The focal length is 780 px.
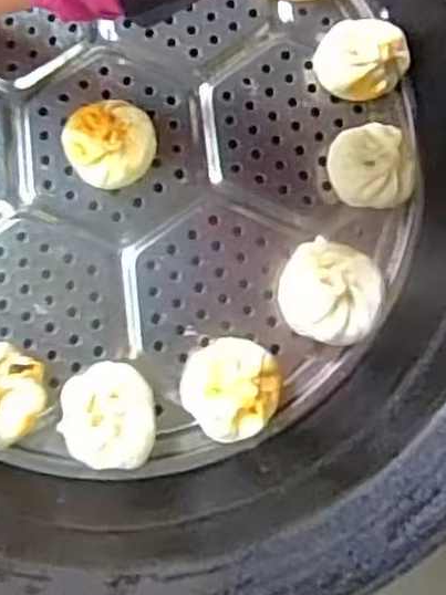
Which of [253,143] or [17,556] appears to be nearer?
[17,556]

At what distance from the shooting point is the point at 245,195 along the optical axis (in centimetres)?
56.4

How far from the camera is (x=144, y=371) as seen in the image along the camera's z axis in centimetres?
55.3

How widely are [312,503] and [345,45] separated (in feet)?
0.98

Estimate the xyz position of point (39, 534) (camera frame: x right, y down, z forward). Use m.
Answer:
(-0.109, 0.135, 0.485)

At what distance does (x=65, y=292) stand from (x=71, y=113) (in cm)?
12.8

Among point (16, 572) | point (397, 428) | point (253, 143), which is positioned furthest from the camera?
point (253, 143)

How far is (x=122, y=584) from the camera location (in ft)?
1.54

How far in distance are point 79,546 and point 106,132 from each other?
251 millimetres

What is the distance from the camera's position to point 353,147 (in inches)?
21.28

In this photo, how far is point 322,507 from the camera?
49.6 cm

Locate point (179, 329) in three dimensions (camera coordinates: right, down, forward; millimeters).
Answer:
(-31, 20, 556)

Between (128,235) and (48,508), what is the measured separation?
181 mm

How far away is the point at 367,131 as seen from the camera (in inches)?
21.62

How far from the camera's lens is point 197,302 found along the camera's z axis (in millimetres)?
559

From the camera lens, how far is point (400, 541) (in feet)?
1.59

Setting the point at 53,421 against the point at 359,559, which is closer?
the point at 359,559

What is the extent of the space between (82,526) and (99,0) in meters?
0.31

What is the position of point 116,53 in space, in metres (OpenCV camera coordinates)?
(-0.077, -0.178, 0.550)

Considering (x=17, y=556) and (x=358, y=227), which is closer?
(x=17, y=556)

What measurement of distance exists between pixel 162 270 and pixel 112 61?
0.16m

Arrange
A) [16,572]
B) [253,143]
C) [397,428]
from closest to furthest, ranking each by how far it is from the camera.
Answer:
1. [16,572]
2. [397,428]
3. [253,143]

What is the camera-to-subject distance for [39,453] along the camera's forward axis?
53.7 cm
